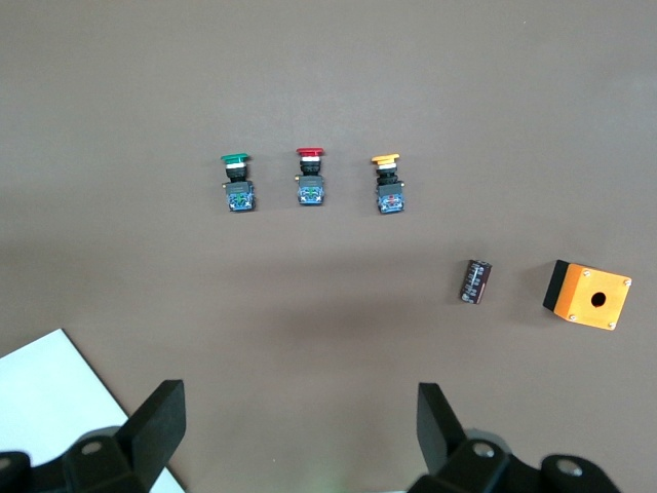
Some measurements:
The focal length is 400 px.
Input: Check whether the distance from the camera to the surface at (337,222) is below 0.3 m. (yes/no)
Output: No
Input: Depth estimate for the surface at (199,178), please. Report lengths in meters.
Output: 0.580 m
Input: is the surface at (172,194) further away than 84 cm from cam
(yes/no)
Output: No
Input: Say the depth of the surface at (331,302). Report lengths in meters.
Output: 0.612 m
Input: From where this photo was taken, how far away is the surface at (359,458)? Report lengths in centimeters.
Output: 65.8 cm
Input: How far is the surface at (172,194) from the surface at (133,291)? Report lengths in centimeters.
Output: 16.3 cm
